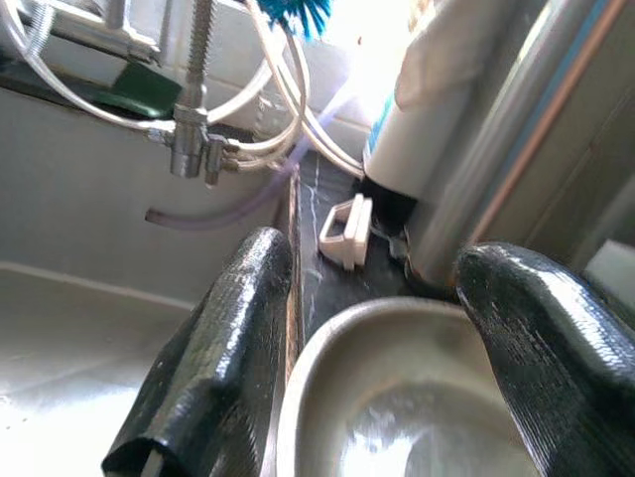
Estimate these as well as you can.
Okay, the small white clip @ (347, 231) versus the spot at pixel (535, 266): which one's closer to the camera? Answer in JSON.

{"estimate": "spot at pixel (535, 266)"}

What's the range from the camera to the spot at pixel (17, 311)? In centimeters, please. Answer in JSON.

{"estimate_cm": 44}

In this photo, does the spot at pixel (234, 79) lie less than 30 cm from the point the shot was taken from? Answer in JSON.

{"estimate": false}

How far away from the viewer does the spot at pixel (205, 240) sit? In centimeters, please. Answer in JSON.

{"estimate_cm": 47}

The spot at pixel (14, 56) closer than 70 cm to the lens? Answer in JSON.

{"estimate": true}

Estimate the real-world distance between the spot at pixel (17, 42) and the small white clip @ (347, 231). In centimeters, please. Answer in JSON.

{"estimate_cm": 34}

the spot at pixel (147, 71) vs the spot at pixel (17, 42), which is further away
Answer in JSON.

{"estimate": "spot at pixel (147, 71)"}

